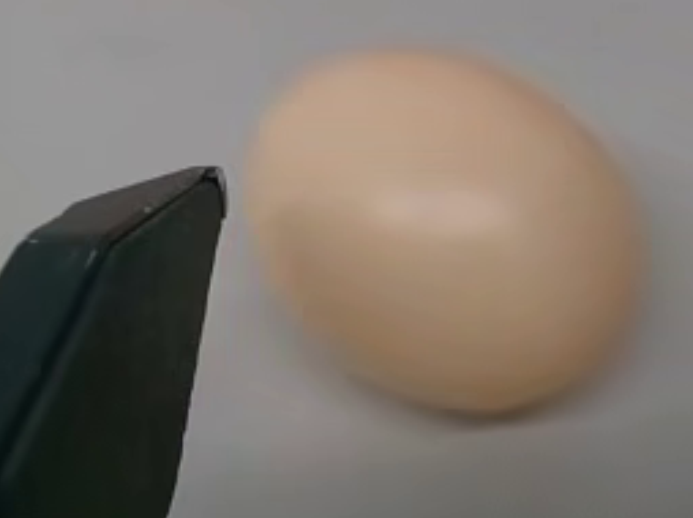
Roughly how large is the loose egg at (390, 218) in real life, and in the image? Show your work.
Actual size ~ 4.9 cm
Endpoints: (247, 183), (641, 281)
Apparent size = sqrt((641 - 247)**2 + (281 - 183)**2) = 406 px
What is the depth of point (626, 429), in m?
0.130
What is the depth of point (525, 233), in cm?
11.8
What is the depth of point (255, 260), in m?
0.146
